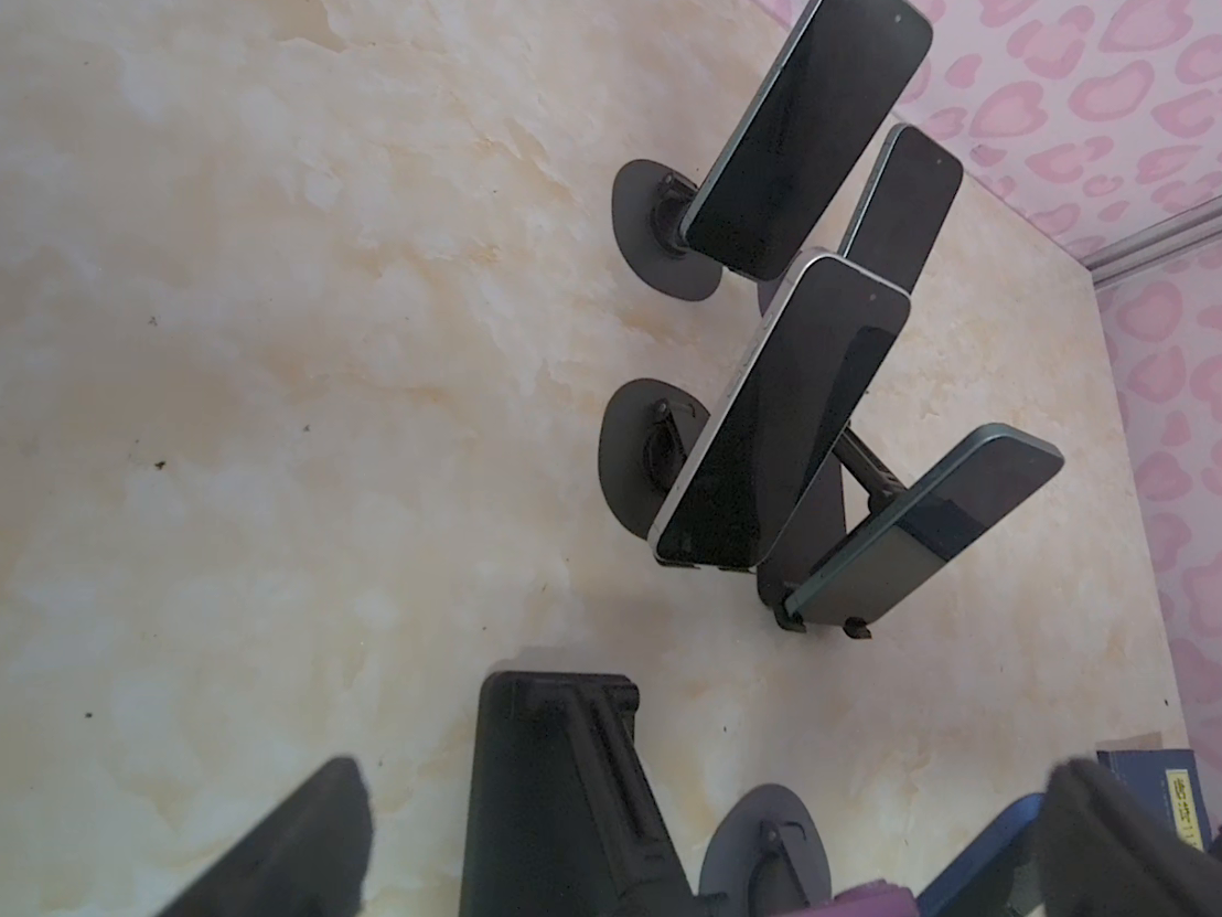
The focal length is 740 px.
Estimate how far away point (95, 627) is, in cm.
22.9
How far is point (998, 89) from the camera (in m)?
0.702
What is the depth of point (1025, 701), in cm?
54.3
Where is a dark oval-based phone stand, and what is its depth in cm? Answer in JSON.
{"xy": [654, 192], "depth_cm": 44.3}
